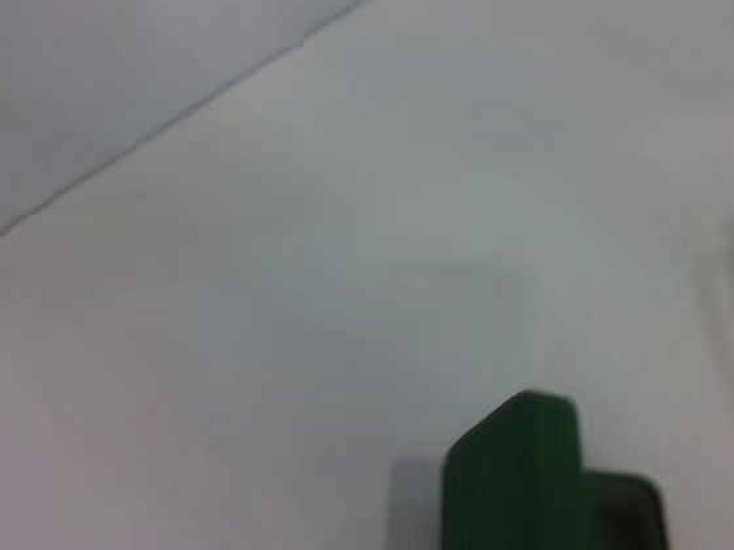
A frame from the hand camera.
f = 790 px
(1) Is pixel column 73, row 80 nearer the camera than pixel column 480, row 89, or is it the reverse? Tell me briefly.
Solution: Pixel column 73, row 80, it seems.
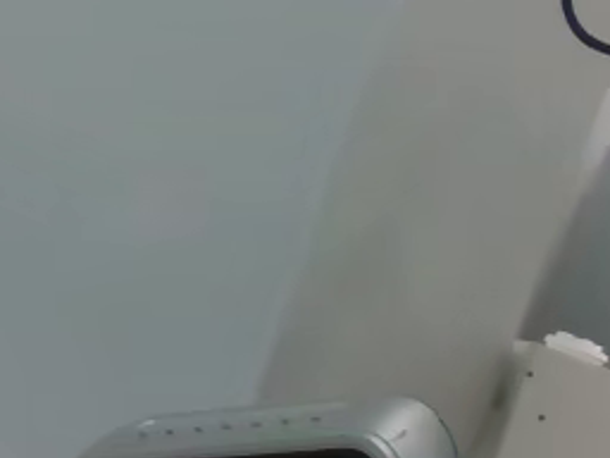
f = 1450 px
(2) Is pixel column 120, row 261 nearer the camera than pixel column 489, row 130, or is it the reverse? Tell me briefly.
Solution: Pixel column 120, row 261, it seems.
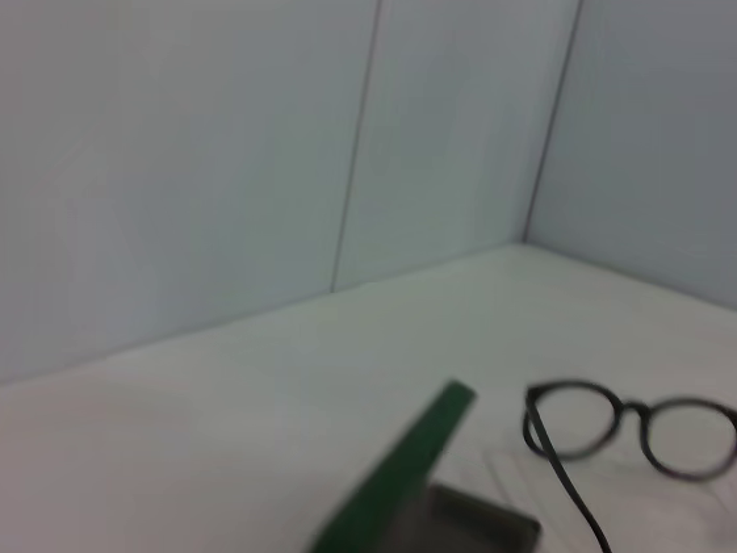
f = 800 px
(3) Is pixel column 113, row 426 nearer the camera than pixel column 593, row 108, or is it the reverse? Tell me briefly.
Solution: Pixel column 113, row 426, it seems.
